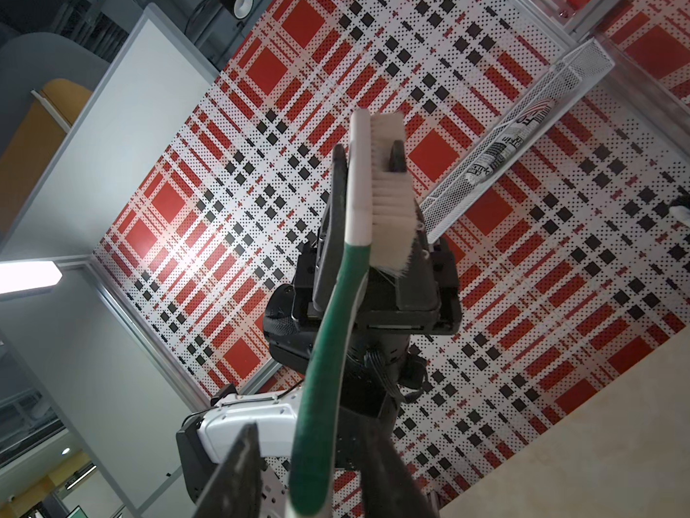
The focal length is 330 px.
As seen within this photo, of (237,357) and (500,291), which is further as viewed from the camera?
(237,357)

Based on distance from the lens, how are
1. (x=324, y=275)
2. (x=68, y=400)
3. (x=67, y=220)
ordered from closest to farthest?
(x=324, y=275), (x=67, y=220), (x=68, y=400)

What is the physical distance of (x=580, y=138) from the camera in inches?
25.04

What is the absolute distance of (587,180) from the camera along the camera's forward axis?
64.1cm

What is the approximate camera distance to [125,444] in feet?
2.482

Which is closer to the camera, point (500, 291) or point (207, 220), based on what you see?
point (500, 291)

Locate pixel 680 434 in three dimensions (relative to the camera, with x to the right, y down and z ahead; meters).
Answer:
(0.428, 0.212, 0.474)

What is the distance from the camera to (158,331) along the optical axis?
2.473ft

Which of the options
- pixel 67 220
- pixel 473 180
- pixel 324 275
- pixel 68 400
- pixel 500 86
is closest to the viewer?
pixel 324 275

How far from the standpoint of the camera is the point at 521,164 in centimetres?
64.5

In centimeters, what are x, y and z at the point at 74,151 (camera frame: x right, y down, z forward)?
(-55.3, -20.6, 60.4)

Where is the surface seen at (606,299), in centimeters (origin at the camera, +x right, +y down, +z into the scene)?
(46.9, 7.0, 65.4)

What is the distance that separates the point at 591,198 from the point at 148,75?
0.861m

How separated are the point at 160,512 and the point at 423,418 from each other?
0.685 meters

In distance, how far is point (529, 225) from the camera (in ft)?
2.145

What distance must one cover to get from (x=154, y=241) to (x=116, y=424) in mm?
445

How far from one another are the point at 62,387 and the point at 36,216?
41.4 centimetres

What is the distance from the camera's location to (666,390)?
0.532 meters

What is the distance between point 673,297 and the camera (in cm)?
64.7

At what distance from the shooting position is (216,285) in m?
0.726

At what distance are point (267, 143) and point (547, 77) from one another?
51.1cm

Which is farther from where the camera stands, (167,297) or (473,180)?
(167,297)

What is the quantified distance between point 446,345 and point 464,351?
0.114ft
